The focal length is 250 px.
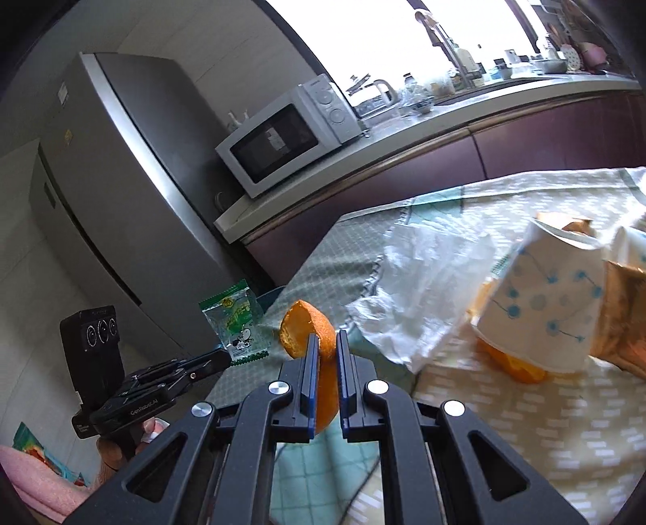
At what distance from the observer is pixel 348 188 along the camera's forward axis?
0.59 m

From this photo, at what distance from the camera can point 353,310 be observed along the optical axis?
0.21 metres

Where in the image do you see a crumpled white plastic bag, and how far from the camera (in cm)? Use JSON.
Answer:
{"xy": [420, 282], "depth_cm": 19.3}

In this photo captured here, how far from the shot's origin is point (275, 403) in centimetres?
7.0

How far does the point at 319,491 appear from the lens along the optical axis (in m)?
0.13

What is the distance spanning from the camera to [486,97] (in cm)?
41.7

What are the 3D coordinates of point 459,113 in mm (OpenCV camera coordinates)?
(324, -400, 434)

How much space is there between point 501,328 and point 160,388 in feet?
0.76

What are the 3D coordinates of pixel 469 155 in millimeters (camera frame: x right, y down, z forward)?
(367, -314, 495)

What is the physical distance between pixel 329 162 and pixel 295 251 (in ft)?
0.89

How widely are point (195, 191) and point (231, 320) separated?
24.64 inches

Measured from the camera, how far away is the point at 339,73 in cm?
88.5

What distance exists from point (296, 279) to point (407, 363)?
250 millimetres

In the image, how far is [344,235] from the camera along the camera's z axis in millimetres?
410

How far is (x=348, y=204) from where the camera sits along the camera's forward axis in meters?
0.62

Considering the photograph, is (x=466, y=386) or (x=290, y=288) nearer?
(x=466, y=386)

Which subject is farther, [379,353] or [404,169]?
[404,169]

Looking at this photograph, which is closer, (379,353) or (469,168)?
(379,353)

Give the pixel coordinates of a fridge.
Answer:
(120, 181)

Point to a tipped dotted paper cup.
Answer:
(544, 306)

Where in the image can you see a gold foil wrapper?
(622,315)
